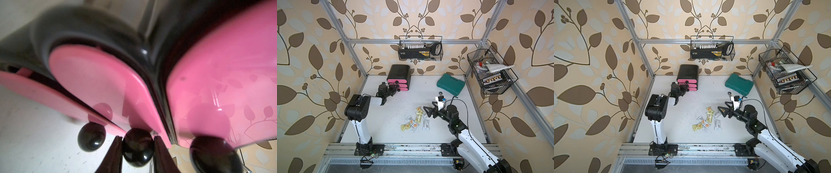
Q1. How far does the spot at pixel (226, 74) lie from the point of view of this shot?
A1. 0.041m

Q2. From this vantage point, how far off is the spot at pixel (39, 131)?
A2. 0.098m

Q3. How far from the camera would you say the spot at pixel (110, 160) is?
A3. 0.062m

